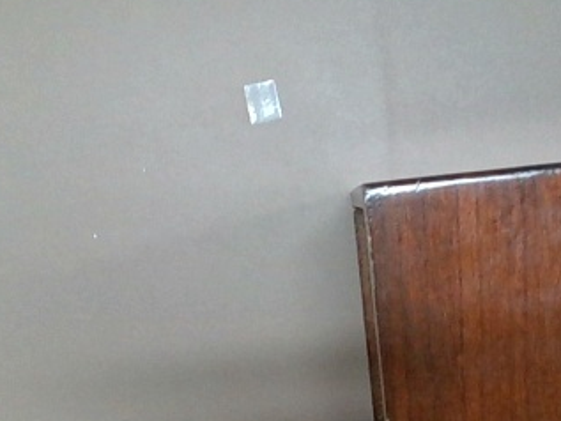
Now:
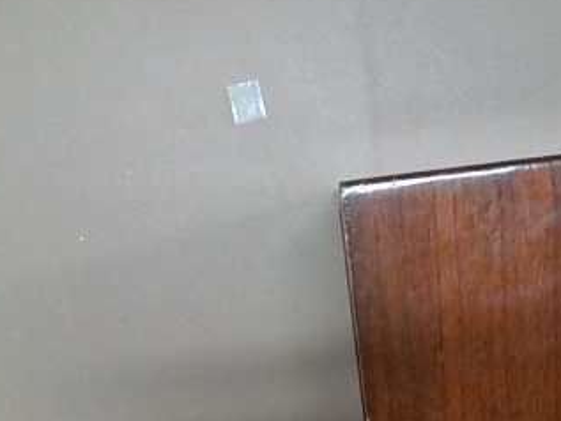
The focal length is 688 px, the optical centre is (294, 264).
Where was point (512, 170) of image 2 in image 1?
[535, 175]
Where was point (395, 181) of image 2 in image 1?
[418, 183]
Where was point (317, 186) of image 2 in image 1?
[332, 187]
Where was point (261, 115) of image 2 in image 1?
[276, 116]
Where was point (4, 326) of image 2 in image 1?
[15, 322]
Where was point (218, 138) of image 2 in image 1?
[233, 138]
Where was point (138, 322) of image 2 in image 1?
[150, 320]
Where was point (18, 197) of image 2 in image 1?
[32, 193]
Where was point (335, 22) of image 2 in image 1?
[352, 23]
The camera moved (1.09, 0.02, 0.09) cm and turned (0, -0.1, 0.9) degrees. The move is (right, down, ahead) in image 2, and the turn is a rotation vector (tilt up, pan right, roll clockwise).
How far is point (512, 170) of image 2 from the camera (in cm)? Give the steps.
Match in image 1: (535, 175)
Lens distortion: small
Without the rotation = (535, 175) rotated by (0, 0.1, -0.9) degrees = (535, 171)
Parallax in x = 535 - 512 = 23 px
Pixels from centre = 535 - 294 = 241 px
Depth = (focal length · move right - pixels from centre · move ahead) / parallax = (688 · 1.09 - 241 · 0.09) / 23 = (749.92 - 21.69) / 23 = 728.23 / 23 = 31.7 cm
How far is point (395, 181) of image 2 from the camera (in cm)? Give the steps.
Match in image 1: (418, 183)
Lens distortion: small
Without the rotation = (418, 183) rotated by (0, 0.1, -0.9) degrees = (418, 181)
Parallax in x = 418 - 395 = 23 px
Pixels from centre = 418 - 294 = 124 px
Depth = (focal length · move right - pixels from centre · move ahead) / parallax = (688 · 1.09 - 124 · 0.09) / 23 = (749.92 - 11.16) / 23 = 738.76 / 23 = 32.1 cm
